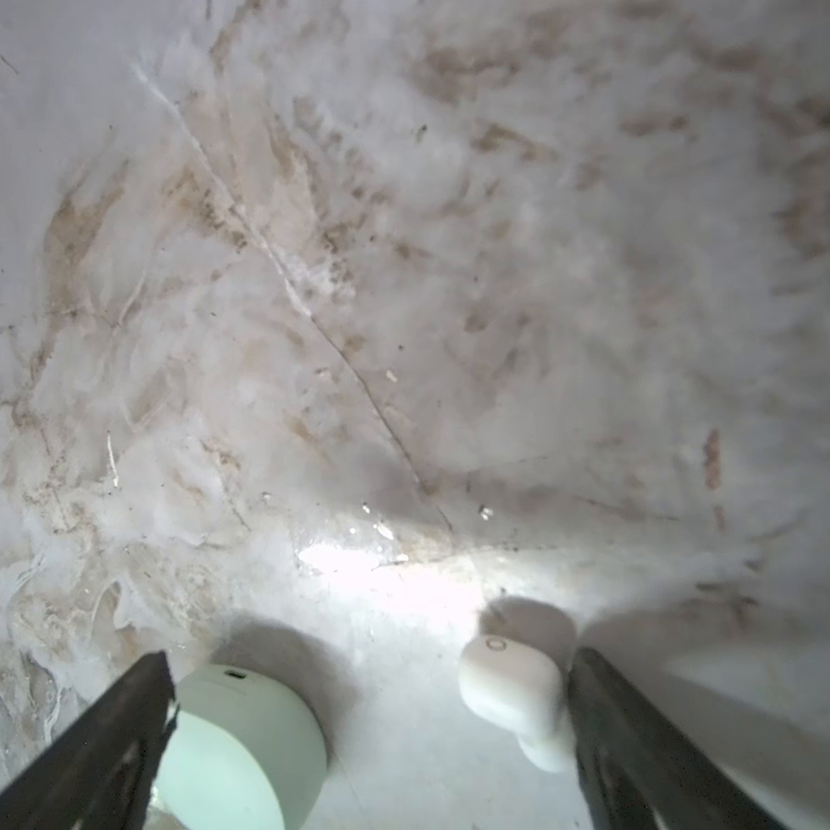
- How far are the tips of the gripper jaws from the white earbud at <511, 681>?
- 3.0 centimeters
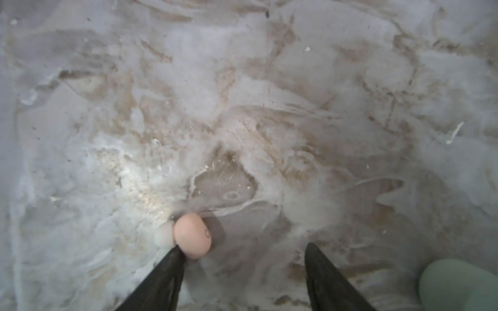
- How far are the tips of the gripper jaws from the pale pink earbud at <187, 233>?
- 3.2 centimeters
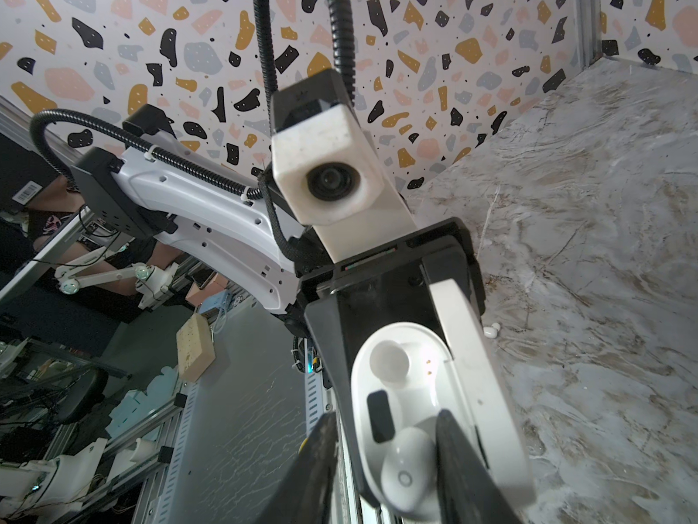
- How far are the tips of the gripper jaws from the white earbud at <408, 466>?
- 1.3 centimeters
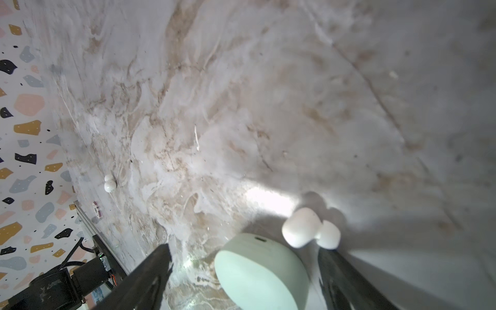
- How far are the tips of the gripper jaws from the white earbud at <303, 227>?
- 3.5 centimeters
